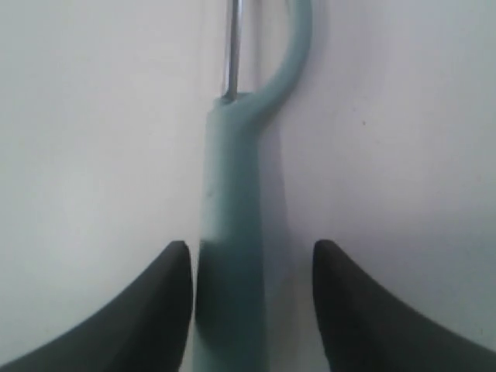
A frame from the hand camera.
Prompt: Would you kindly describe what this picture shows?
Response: A blurry close-up shows a long teal object with a thin metal rod and a curved teal arm at one end, lying on a pale surface with two dark gripper fingers at the bottom edge.

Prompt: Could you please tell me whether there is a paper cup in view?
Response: No, there isn't.

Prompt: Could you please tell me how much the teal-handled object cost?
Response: I can't tell its price from the photo.

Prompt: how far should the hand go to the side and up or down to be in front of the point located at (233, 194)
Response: 0.4 centimeters left / 2.3 centimeters up

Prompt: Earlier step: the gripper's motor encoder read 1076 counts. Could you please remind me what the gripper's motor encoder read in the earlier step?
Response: 1076 counts.

